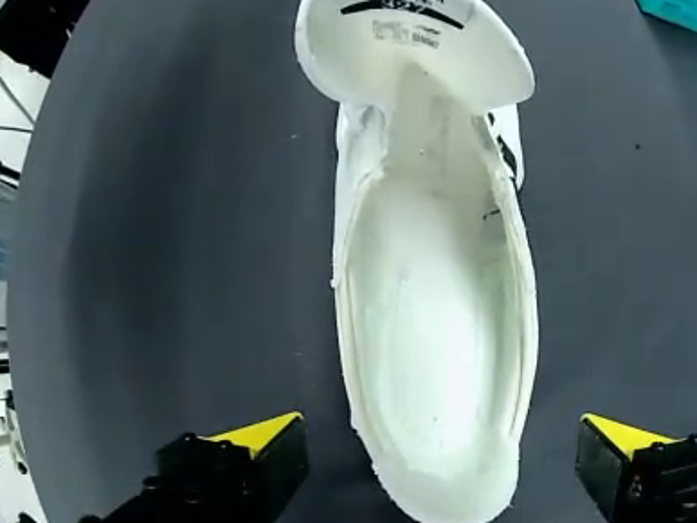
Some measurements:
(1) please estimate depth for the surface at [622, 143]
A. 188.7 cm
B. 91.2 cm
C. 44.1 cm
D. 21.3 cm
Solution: D
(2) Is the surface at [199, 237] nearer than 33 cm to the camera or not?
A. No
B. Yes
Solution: B
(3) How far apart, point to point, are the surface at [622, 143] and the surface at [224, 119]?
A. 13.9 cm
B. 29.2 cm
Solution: B
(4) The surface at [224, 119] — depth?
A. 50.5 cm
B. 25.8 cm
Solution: B
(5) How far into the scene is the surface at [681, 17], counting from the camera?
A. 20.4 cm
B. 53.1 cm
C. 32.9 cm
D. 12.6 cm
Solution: A
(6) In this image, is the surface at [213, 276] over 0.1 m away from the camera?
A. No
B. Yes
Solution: B
